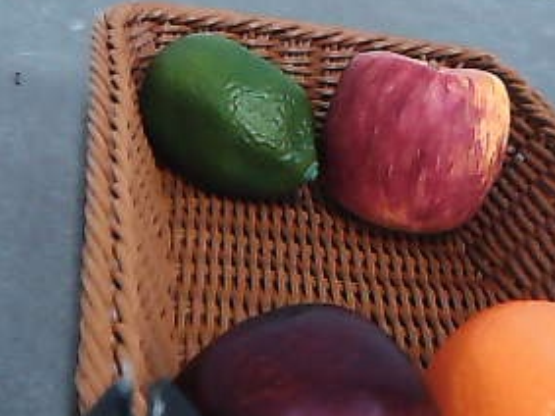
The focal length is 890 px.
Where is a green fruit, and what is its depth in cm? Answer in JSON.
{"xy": [226, 116], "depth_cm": 35.0}
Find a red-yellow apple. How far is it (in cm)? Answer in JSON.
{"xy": [418, 128], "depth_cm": 33.4}
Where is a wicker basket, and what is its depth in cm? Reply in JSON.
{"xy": [183, 263], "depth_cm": 33.3}
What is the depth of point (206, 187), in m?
0.373
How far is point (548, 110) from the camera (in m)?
0.379
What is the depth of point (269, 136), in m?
0.349
